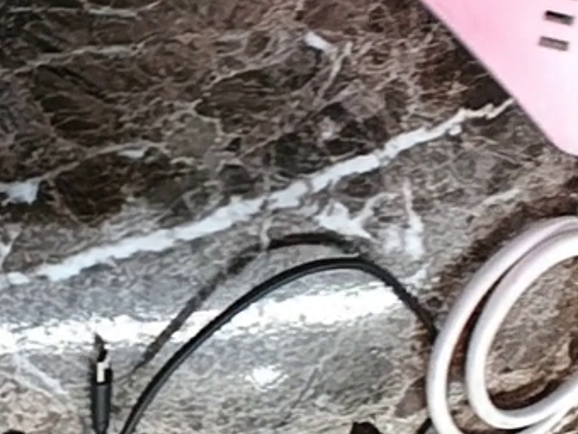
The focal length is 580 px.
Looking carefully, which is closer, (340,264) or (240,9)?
(240,9)

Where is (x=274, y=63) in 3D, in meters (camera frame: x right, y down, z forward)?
(-0.004, -0.044, 0.163)

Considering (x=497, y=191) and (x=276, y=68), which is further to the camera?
(x=497, y=191)

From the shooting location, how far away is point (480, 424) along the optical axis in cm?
23.6

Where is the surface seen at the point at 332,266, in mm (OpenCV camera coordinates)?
(14, 16, 185)

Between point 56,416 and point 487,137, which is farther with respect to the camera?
point 487,137

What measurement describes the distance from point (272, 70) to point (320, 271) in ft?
0.211

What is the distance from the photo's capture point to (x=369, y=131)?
18.0 centimetres

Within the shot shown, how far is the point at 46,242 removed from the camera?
0.151 meters

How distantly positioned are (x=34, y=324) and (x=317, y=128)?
0.332ft

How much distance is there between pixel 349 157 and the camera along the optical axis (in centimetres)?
18.0

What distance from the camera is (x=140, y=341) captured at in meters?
0.169

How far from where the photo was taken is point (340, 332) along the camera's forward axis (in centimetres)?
19.5

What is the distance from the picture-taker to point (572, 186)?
223 millimetres

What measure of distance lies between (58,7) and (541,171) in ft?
0.592

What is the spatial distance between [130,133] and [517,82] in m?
0.102

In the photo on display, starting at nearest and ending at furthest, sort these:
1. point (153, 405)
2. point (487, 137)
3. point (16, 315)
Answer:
point (16, 315), point (153, 405), point (487, 137)

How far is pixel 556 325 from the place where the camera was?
240 millimetres

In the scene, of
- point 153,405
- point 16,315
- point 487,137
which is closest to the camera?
point 16,315

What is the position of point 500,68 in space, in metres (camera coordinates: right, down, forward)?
(0.051, -0.033, 0.131)

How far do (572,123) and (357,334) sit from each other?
10.0 cm

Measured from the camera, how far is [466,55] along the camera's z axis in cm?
18.9

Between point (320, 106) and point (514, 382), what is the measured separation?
153mm
